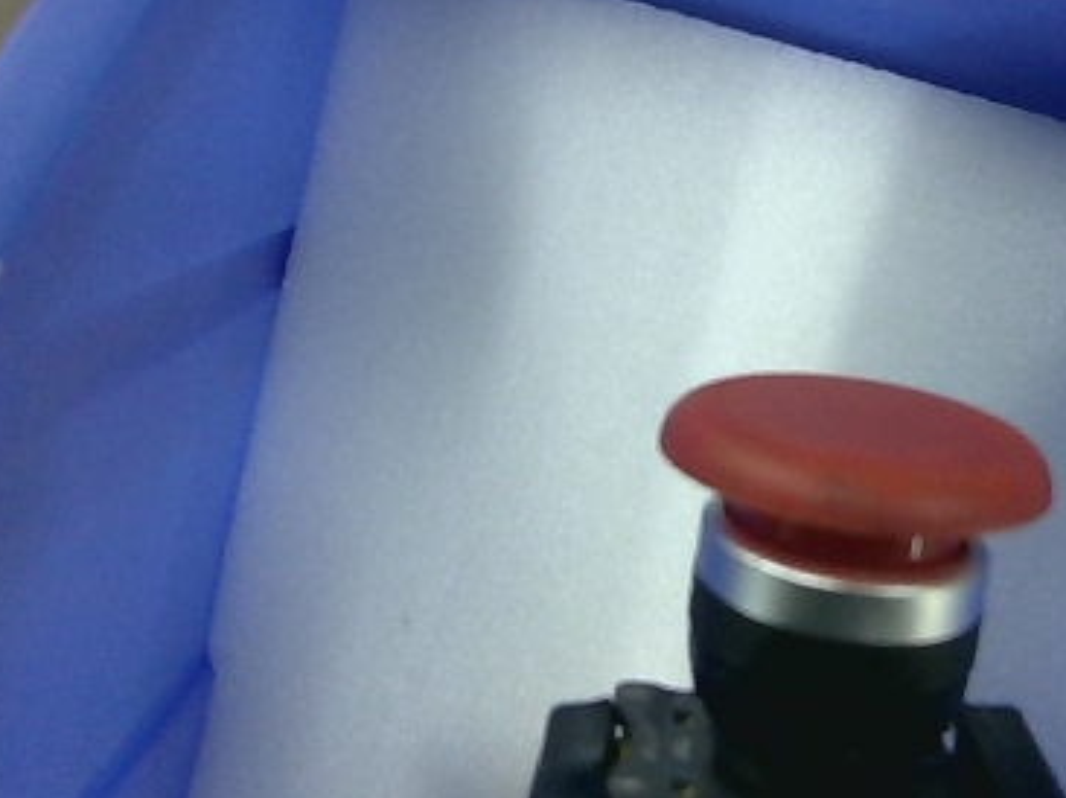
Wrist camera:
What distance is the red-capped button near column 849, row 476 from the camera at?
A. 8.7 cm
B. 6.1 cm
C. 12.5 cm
C
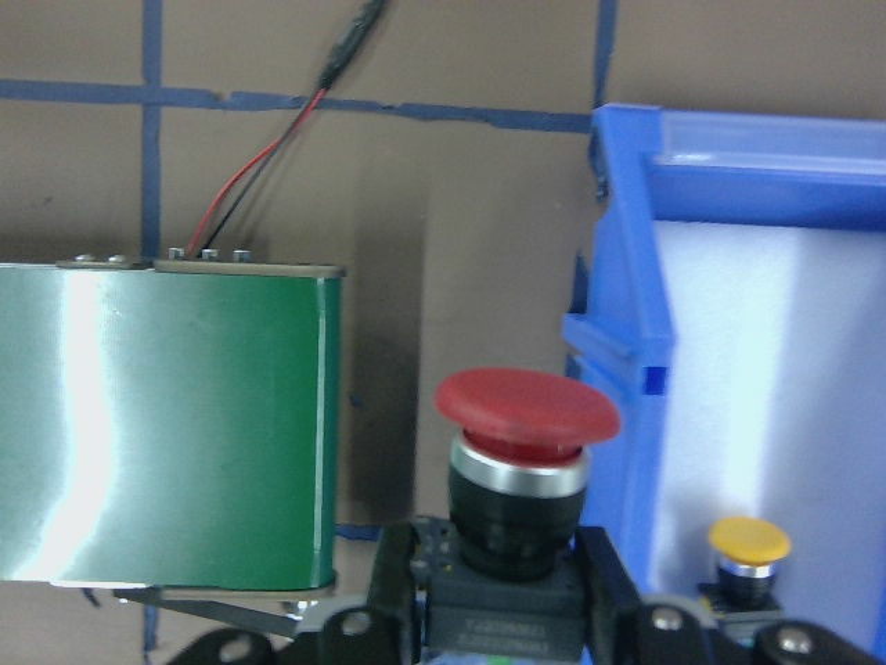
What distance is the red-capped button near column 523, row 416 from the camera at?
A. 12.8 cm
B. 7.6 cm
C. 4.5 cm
A
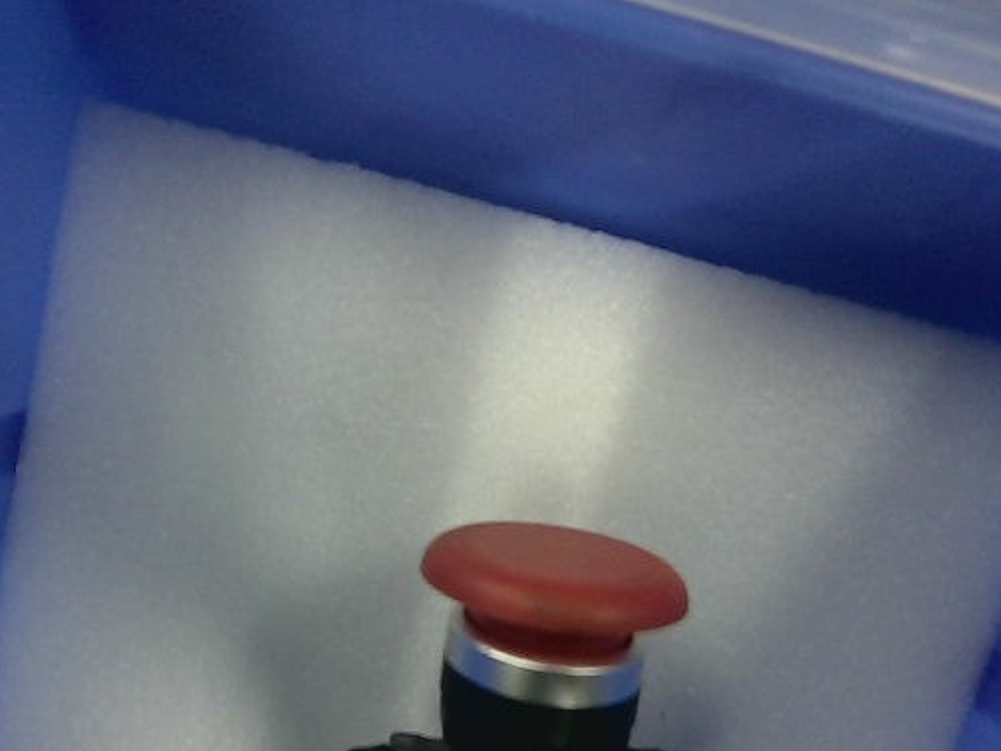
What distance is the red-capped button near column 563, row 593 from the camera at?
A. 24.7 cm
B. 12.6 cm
B
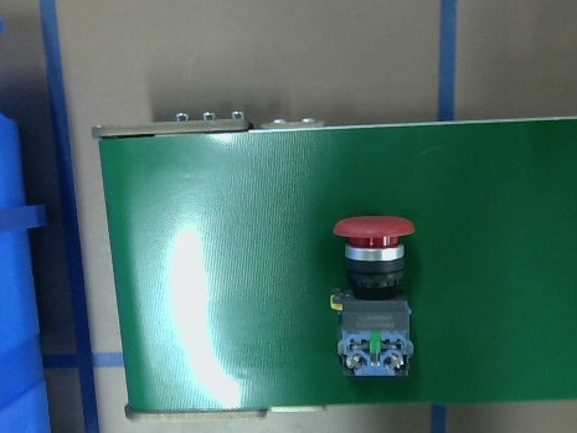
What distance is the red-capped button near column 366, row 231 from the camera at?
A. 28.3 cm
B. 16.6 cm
A
